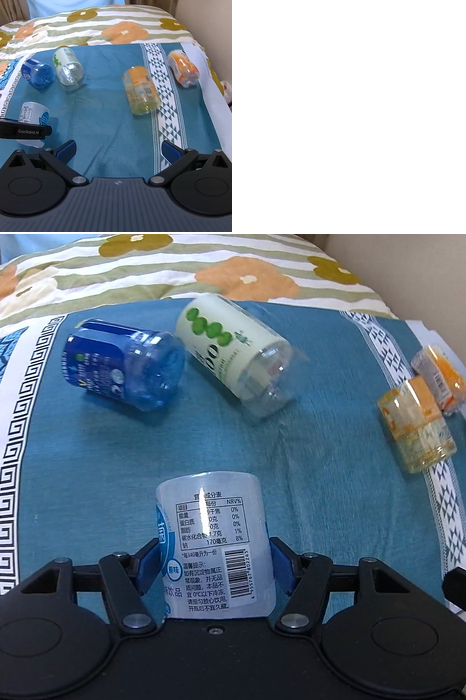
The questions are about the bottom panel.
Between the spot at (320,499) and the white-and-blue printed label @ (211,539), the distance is 12.5 centimeters.
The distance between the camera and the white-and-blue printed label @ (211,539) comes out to 11.3 centimeters.
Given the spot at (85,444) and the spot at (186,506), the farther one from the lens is the spot at (85,444).
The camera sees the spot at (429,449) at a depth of 19.3 centimeters.
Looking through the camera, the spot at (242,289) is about 60.3 centimeters away.
